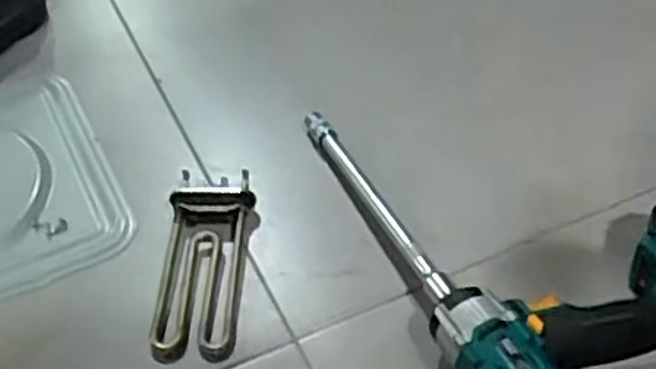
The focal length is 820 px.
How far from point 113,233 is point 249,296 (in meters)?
0.147

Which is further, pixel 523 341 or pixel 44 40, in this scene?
pixel 44 40

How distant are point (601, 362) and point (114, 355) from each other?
14.57 inches

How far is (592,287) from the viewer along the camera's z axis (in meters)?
0.683

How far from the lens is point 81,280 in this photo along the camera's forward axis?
2.301 feet

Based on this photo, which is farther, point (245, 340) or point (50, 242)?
point (50, 242)

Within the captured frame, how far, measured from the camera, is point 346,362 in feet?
2.079

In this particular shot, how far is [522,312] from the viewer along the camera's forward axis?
1.968 ft

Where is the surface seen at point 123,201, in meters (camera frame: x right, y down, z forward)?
(-0.188, 0.016, 0.758)

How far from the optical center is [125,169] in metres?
0.794

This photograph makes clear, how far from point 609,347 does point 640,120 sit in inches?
15.22

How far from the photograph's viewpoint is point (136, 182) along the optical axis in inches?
30.63

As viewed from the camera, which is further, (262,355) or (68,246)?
(68,246)

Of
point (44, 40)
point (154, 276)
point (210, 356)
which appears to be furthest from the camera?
point (44, 40)

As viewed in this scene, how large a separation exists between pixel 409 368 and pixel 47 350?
28.5 cm

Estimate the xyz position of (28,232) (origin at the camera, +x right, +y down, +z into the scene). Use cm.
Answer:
(-26.8, 4.3, 73.6)

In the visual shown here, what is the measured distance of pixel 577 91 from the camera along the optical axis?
863 mm

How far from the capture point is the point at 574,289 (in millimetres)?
684

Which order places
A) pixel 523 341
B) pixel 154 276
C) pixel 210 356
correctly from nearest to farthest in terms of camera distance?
1. pixel 523 341
2. pixel 210 356
3. pixel 154 276

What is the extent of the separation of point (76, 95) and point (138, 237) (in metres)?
0.228

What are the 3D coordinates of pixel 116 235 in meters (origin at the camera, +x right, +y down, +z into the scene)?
(-0.189, 0.045, 0.733)

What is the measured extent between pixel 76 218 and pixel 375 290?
10.90 inches

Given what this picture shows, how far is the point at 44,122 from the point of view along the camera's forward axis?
83.9 centimetres
